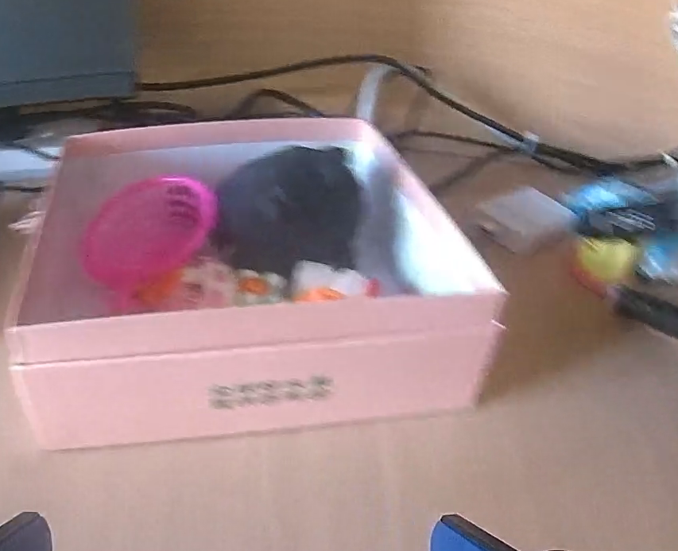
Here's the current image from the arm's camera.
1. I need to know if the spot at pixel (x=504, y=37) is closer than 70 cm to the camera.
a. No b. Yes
b
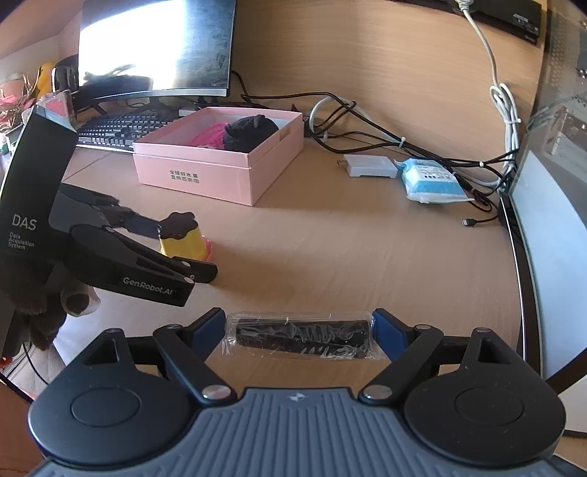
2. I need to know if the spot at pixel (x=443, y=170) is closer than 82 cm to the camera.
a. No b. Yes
b
